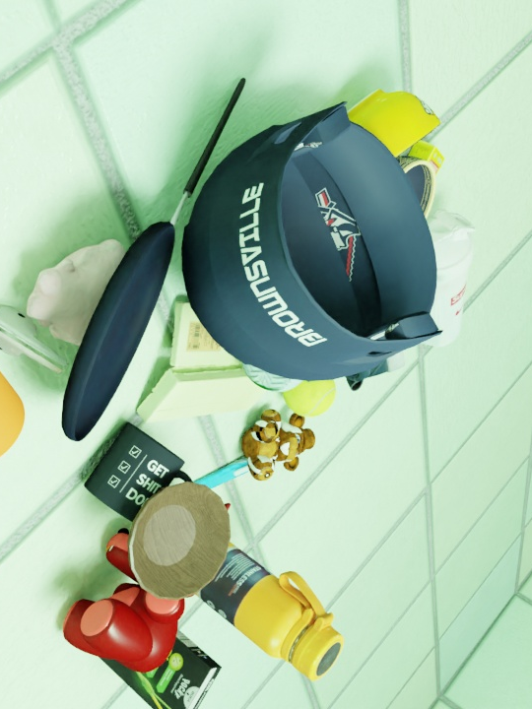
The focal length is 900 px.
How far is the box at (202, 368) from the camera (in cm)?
96.6
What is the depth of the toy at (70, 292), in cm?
74.0
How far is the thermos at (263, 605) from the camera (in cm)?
104.8
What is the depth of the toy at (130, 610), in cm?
97.9
